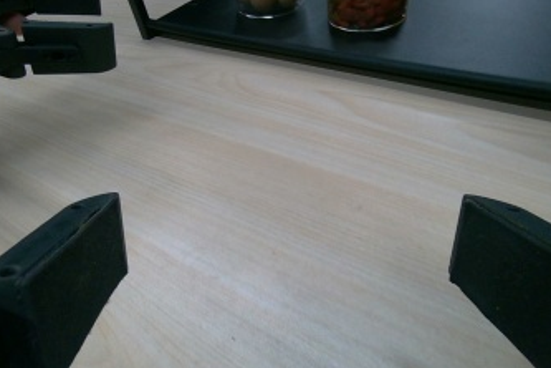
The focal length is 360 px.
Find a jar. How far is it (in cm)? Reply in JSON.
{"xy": [364, 4], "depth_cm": 26.7}
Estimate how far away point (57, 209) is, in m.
0.197
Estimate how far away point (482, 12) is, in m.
0.278
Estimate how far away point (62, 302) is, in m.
0.068
